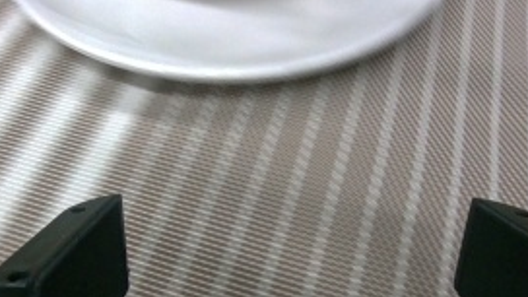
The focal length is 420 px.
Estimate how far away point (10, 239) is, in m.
0.133
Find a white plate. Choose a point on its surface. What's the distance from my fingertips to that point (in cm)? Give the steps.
Where the fingertips would meet: at (283, 224), depth ~ 11.2 cm
White plate: at (228, 16), depth ~ 17.8 cm
Ahead = object depth - fingertip depth = 17.8 - 11.2 = 6.6 cm
Right of the fingertips ~ -1.8 cm
Down from the fingertips ~ -8.4 cm
Straight-line distance = sqrt(ahead**2 + right**2 + down**2) = sqrt(6.6**2 + (-1.8)**2 + (-8.4)**2) = 10.8 cm
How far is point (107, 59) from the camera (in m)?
0.147
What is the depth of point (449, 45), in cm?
17.2
